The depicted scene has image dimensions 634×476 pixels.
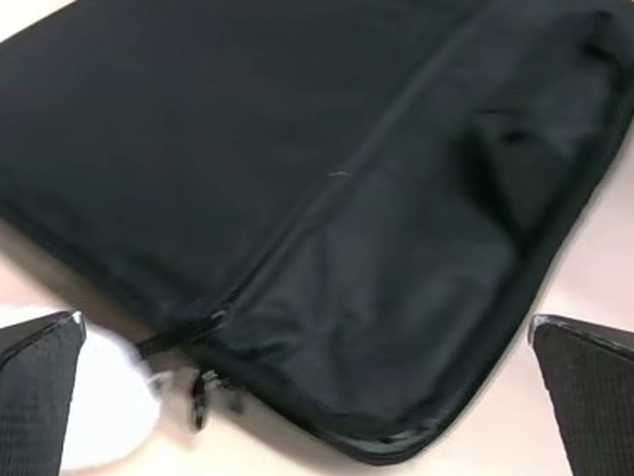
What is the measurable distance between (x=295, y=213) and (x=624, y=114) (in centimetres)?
20.6

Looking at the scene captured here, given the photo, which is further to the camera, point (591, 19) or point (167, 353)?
point (591, 19)

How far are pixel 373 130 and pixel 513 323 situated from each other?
0.11 meters

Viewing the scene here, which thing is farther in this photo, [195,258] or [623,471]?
[195,258]

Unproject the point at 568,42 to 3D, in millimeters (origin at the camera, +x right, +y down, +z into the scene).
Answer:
(142, -111, 396)

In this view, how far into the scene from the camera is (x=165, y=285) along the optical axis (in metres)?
0.26

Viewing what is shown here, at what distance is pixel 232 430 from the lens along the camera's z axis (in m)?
0.26

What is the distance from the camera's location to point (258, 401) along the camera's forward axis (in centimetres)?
27.0

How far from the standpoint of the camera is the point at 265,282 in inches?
10.45

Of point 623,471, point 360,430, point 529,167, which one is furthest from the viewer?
point 529,167

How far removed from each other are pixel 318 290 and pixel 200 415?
6.9cm

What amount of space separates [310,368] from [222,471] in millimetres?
54

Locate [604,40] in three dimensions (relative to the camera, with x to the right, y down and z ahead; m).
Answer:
(0.163, -0.112, 0.399)

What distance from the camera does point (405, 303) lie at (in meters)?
0.27

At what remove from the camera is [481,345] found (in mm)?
268

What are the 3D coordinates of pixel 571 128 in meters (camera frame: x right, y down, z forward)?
(0.128, -0.055, 0.351)

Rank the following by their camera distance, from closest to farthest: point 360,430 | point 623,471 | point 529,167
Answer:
point 623,471, point 360,430, point 529,167

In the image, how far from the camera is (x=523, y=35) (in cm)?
39.5

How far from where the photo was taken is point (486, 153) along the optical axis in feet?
1.06

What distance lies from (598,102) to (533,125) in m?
0.05

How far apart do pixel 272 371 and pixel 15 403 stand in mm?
176

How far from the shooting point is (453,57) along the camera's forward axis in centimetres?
37.2

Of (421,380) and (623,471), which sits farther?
(421,380)
